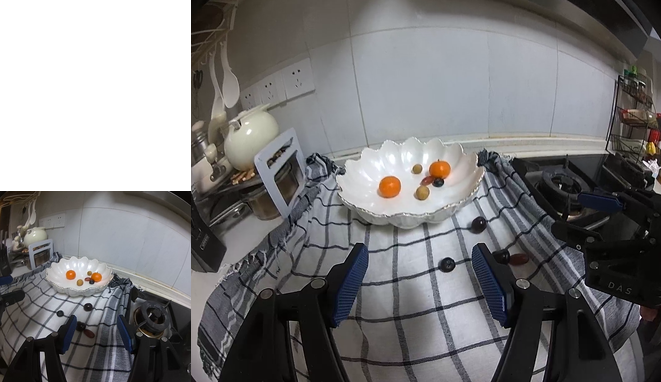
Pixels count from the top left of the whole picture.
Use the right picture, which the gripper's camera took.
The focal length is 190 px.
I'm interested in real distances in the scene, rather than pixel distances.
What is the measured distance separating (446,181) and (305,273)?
0.329m

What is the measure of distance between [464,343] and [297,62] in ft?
2.051

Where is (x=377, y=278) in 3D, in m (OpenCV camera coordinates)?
(-0.068, 0.124, 0.245)

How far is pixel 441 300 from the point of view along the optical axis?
216 millimetres

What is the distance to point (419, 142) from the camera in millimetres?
475

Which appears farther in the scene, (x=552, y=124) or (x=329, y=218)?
(x=552, y=124)

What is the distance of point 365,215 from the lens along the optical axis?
0.272m

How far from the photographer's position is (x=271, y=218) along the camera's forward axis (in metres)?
0.352

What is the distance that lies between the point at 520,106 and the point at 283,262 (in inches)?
27.15

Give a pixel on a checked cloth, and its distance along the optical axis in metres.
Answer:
[409,296], 0.223 metres

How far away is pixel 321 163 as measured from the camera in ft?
1.429

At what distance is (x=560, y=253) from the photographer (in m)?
0.232

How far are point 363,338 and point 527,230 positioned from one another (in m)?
0.295

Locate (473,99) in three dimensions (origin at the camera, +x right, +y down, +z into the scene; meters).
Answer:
(0.128, -0.241, 0.454)

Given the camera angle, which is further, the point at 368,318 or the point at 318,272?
the point at 318,272

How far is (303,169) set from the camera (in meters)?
0.429

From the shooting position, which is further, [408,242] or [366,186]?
[366,186]

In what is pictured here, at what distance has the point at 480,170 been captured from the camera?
34.5 centimetres
